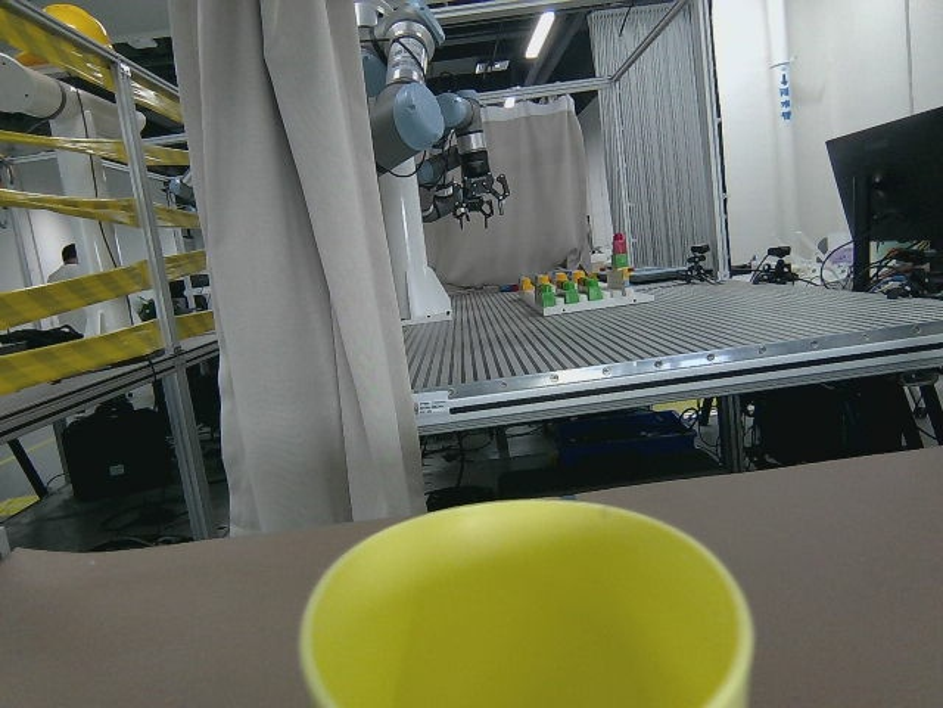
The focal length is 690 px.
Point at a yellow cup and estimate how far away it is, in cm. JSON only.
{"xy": [503, 604], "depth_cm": 14.8}
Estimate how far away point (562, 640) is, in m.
0.148
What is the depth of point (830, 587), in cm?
36.3
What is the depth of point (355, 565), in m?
0.138
